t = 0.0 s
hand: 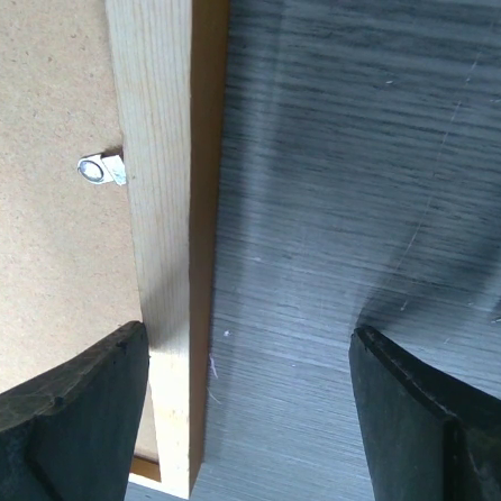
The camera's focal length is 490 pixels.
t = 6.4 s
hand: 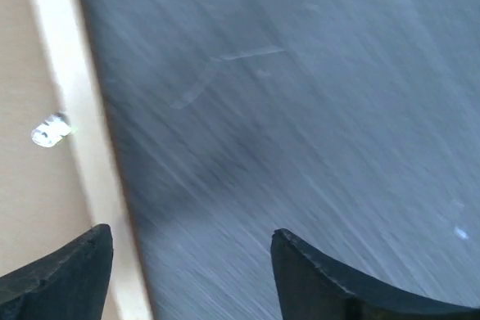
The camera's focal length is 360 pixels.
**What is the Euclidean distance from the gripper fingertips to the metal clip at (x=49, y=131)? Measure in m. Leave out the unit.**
0.075

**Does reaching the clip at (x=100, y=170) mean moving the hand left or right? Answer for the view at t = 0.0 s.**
left

